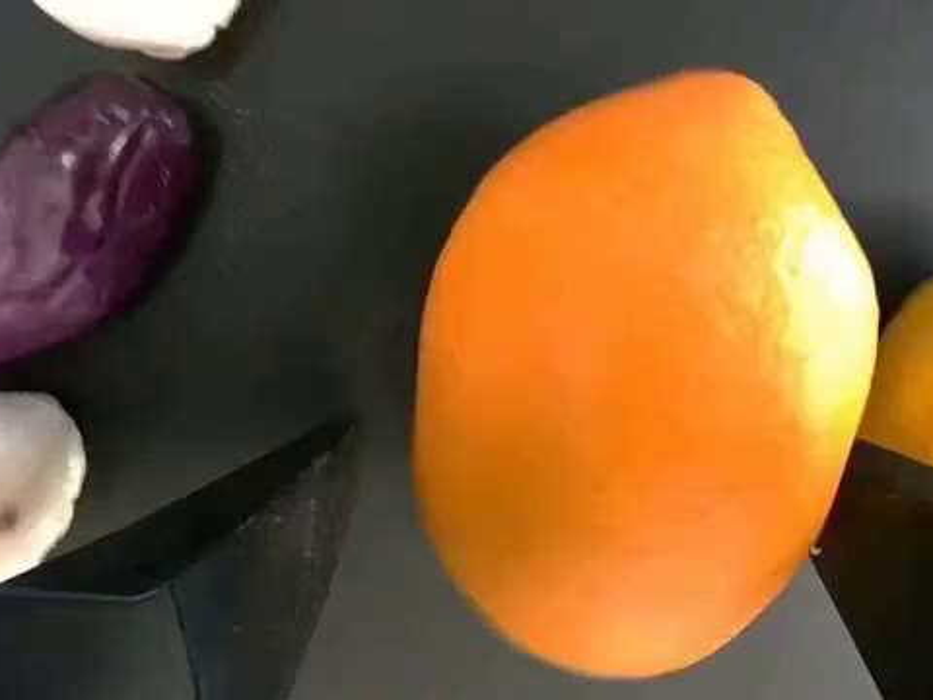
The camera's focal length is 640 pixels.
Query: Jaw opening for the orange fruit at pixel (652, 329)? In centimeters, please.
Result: Just about 5.2 centimeters.
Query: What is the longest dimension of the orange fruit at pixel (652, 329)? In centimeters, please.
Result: 7.3 centimeters or so.
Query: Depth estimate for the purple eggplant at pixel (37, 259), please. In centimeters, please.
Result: 8.1 centimeters from the camera.
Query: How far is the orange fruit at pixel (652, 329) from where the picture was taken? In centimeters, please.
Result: Somewhere near 6.4 centimeters.
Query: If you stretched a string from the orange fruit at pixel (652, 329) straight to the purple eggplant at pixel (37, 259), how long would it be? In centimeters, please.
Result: 7.8 centimeters
